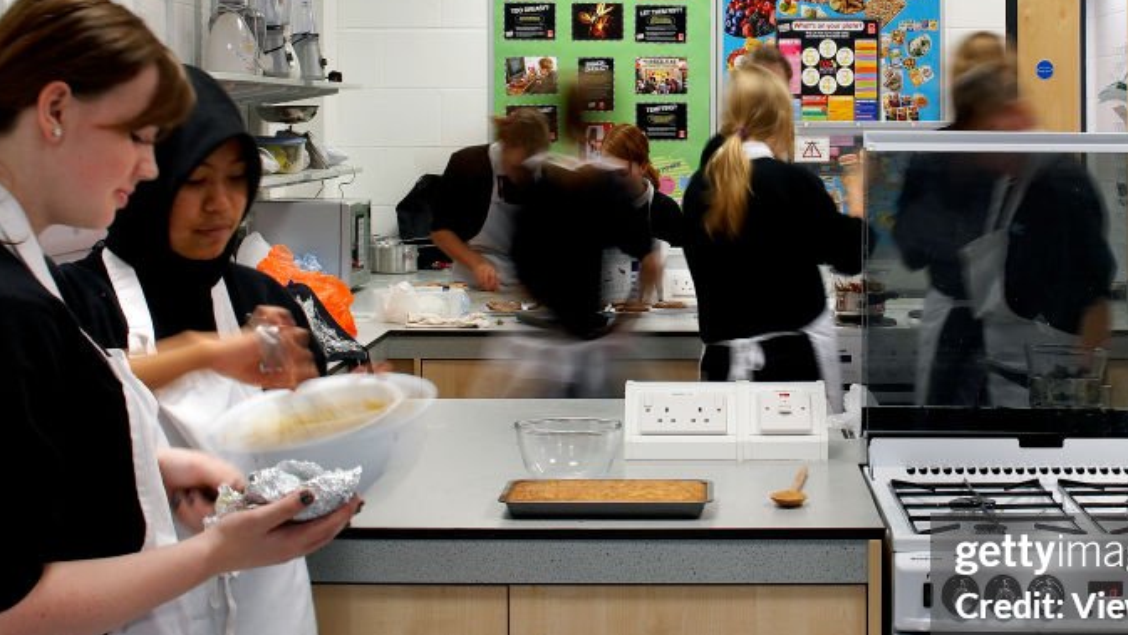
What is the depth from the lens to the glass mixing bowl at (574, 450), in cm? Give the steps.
Opposite edges: (515, 439), (621, 439)
True span parallel to the image plane ≈ 17.6 cm
Apparent span = 621 − 515 = 106 px
Focal length ≈ 1660 px
Distance = focal length × true span / apparent span = 1660 × 17.6 / 106 = 275.6 cm
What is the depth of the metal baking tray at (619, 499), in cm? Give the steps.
Opposite edges: (500, 499), (712, 499)
True span parallel to the image plane ≈ 32.1 cm
Apparent span = 712 − 500 = 212 px
Distance = focal length × true span / apparent span = 1660 × 32.1 / 212 = 251.3 cm
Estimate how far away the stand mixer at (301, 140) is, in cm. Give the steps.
Opposite edges: (265, 153), (344, 154)
True span parallel to the image plane ≈ 26.2 cm
Apparent span = √((344 − 265)² + (154 − 153)²) = 79 px
Distance = focal length × true span / apparent span = 1660 × 26.2 / 79 = 550.5 cm
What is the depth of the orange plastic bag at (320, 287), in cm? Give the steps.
Opposite edges: (259, 261), (358, 331)
True span parallel to the image plane ≈ 30.2 cm
Apparent span = √((358 − 259)² + (331 − 261)²) = 121 px
Distance = focal length × true span / apparent span = 1660 × 30.2 / 121 = 414.3 cm
